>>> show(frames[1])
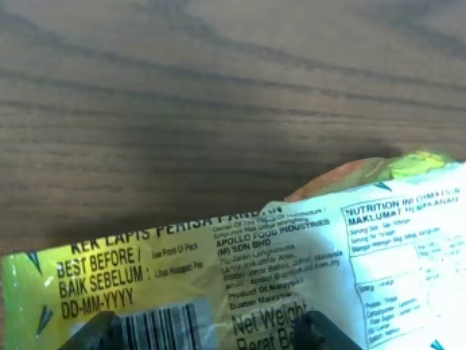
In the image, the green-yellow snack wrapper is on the right.
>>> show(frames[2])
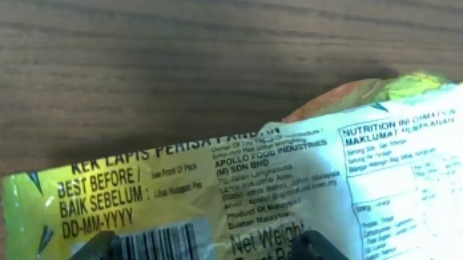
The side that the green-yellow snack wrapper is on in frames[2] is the right.
